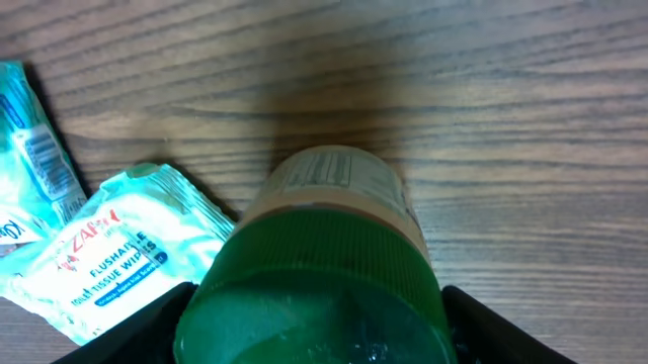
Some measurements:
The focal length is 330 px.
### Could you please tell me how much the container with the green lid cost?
I'm sorry, but the photo doesn't show what it cost.

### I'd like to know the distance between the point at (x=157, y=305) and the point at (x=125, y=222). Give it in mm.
75

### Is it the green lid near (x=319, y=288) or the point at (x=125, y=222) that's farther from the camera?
point at (x=125, y=222)

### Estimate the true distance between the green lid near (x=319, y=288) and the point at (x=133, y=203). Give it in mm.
105

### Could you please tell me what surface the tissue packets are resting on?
The tissue packets are resting on a brown wood-grain surface.

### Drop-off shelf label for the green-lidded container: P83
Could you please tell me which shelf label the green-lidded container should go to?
Shelf label P83

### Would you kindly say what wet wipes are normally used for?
Wiping hands or surfaces clean

